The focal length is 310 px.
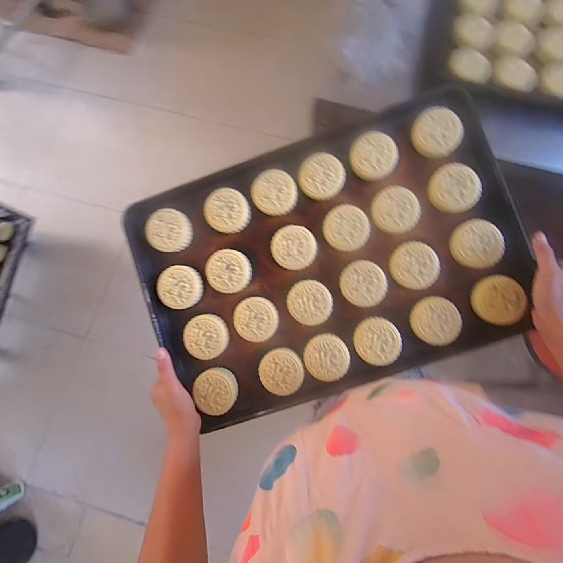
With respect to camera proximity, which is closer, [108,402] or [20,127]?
[108,402]

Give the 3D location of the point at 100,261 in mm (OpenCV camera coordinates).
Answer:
(-846, -99, 1531)

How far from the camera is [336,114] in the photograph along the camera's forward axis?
60.0 cm

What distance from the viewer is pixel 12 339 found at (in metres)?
1.443

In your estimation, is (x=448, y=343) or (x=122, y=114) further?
(x=122, y=114)

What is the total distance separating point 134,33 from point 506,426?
2.377m

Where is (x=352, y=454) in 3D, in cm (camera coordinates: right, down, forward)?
(6.8, 16.1, 29.8)

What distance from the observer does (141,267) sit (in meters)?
0.544

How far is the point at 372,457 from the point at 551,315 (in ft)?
1.043

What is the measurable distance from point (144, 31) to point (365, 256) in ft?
6.820

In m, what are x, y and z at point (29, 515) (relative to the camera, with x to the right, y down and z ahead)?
(-0.968, 0.896, 1.317)

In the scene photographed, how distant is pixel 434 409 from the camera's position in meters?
0.299

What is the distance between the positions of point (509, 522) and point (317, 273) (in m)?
0.379

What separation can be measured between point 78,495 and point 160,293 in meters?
1.319

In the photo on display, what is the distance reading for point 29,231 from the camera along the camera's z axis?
4.739ft

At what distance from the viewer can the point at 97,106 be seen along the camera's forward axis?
1771mm

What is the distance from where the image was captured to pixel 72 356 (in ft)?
4.804

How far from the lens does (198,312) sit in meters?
0.554

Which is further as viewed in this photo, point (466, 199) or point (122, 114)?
point (122, 114)

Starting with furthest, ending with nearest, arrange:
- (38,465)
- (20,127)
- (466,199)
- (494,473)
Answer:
1. (20,127)
2. (38,465)
3. (466,199)
4. (494,473)

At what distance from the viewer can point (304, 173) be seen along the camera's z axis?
49.8cm

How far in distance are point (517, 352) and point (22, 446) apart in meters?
2.078

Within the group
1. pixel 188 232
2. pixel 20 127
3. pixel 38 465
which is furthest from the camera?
pixel 20 127
